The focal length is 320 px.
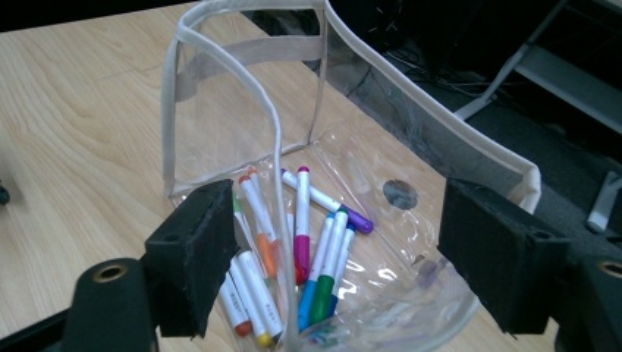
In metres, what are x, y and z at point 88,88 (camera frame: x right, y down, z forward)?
(-0.303, -0.120, 0.433)

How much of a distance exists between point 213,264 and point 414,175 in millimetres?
427

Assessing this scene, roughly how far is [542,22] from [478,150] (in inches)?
71.58

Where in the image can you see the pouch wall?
[219,110]

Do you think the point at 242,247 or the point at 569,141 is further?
the point at 569,141

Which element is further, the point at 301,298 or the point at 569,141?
the point at 569,141

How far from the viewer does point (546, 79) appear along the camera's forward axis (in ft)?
5.218

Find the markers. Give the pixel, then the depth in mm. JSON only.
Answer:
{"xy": [302, 242], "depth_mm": 342}

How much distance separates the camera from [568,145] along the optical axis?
1806 mm

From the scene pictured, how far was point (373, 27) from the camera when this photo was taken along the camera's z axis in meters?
1.791

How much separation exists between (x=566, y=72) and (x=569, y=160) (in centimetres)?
46.9

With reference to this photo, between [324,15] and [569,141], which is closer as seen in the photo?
[324,15]

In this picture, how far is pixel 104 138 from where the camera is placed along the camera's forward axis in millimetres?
390

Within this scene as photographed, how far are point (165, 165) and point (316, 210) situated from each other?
181mm

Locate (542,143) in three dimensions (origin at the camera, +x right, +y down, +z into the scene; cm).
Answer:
(129.1, -18.5, 176.6)

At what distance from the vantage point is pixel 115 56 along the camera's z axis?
484 millimetres

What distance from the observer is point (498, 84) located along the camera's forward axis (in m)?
1.763

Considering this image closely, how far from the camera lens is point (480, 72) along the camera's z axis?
1.979 m

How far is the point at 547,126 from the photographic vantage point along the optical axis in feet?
6.136
